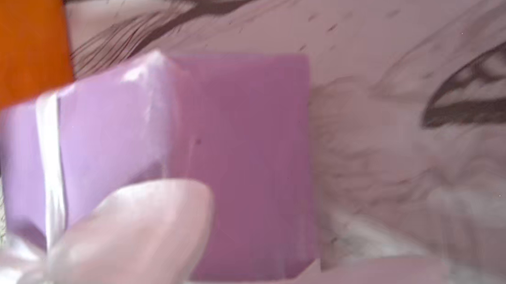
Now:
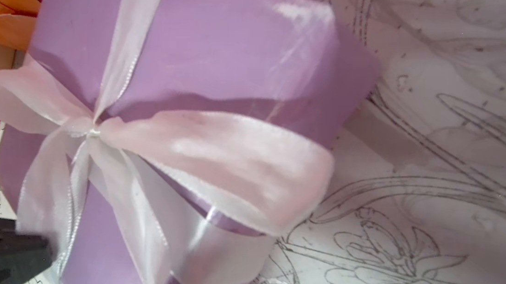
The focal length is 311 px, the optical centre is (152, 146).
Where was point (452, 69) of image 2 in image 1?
[319, 190]
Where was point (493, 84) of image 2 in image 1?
[350, 206]
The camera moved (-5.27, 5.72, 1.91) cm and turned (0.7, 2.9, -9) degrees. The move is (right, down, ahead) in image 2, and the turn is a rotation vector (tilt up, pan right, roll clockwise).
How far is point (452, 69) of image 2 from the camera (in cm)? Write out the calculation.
In image 1: (319, 190)
Lens distortion: small, but non-square pixels can throw off triangulation
Depth ~ 11.8 cm
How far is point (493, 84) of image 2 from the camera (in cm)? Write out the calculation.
In image 1: (350, 206)
Lens distortion: small
With the camera's turn undone = (350, 206) rotated by (-0.7, -2.9, 9) degrees = (318, 236)
Shift in x = 318 - 493 = -175 px
Pixels from centre = 318 - 152 = 166 px
Depth = (focal length * move right - pixels from centre * move ahead) / shift = (311 * (-5.27) - 166 * 1.91) / (-175) = (-1638.97 - 317.06) / (-175) = -1956.03 / (-175) = 11.2 cm
